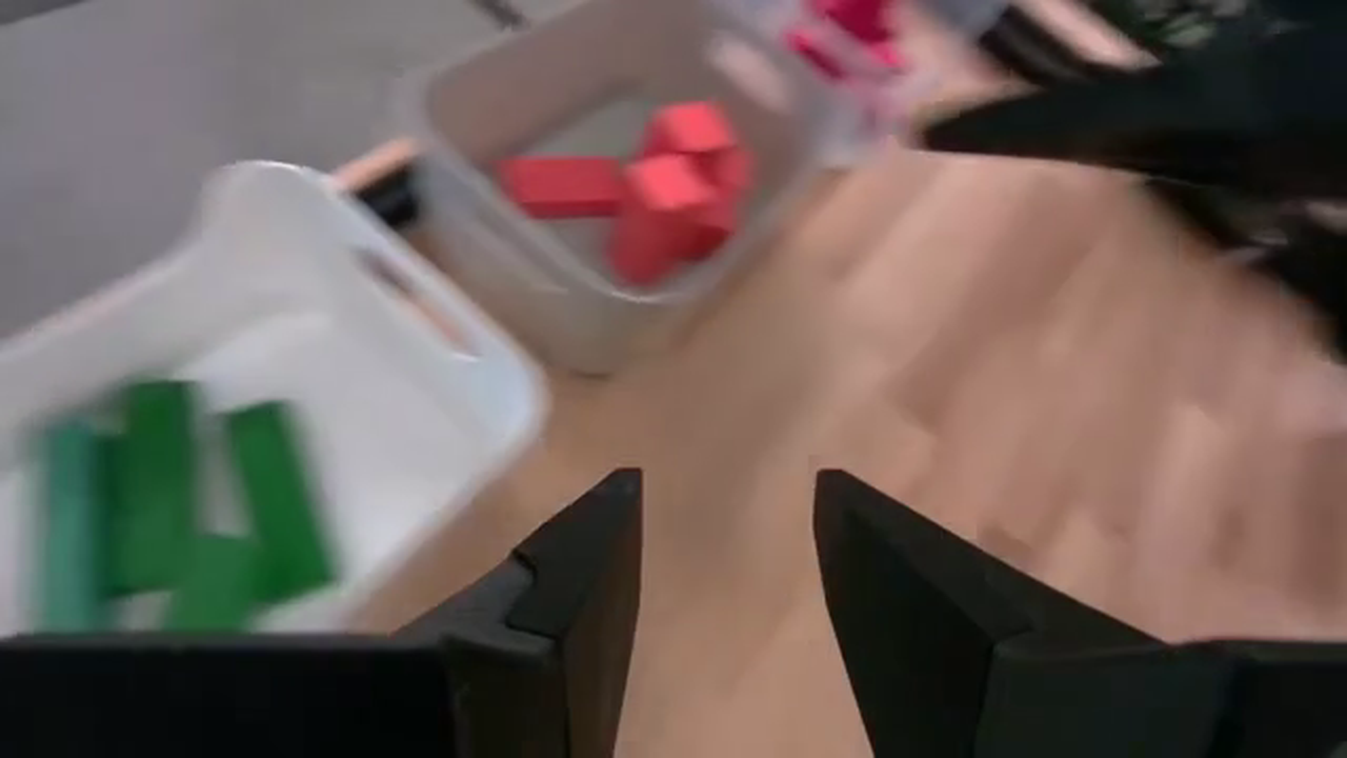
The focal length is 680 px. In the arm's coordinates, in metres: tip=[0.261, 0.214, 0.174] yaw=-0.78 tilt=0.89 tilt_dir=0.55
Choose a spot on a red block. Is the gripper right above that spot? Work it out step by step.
Red block: at (563, 188)
Where the gripper would land: (574, 658)
Error right in the image ~ -0.025 m
Error up in the image ~ 0.223 m
Image right, in the arm's axes = (cos(yaw), sin(yaw)) = (cos(-0.78), sin(-0.78)) = (0.711, -0.703)
Image up, in the arm's axes = (-sin(yaw), cos(yaw)) = (0.703, 0.711)
Move = error right * image right + error up * image up = -0.025 * (0.711, -0.703) + 0.223 * (0.703, 0.711) = (0.139, 0.176) m
New position = tip + move = (0.261, 0.214) + (0.139, 0.176) = (0.400, 0.390) m
Distance to move = sqrt(0.139**2 + 0.176**2) = 0.224 m
Lined up (within 0.02 m)? 0.224 >= 0.02, so no
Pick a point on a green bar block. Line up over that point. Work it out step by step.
Green bar block: at (297, 569)
Where the gripper would land: (574, 658)
Error right in the image ~ -0.102 m
Error up in the image ~ 0.024 m
Image right, in the arm's axes = (cos(yaw), sin(yaw)) = (cos(-0.78), sin(-0.78)) = (0.711, -0.703)
Image up, in the arm's axes = (-sin(yaw), cos(yaw)) = (0.703, 0.711)
Move = error right * image right + error up * image up = -0.102 * (0.711, -0.703) + 0.024 * (0.703, 0.711) = (-0.056, 0.089) m
New position = tip + move = (0.261, 0.214) + (-0.056, 0.089) = (0.205, 0.303) m
Distance to move = sqrt((-0.056)**2 + 0.089**2) = 0.105 m
Lined up before the move (within 0.02 m)? 0.105 >= 0.02, so no
